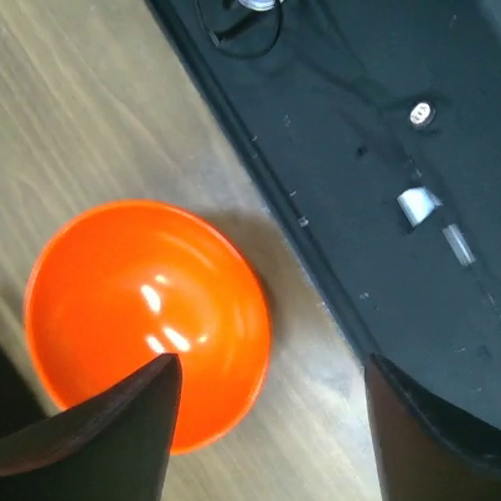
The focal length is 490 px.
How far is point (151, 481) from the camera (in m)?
0.119
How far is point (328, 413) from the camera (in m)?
0.261
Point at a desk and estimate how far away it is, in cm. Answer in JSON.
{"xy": [42, 123], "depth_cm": 26.0}
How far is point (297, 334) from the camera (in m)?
0.257
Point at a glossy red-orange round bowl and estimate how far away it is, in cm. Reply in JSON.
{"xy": [146, 316], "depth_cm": 24.5}
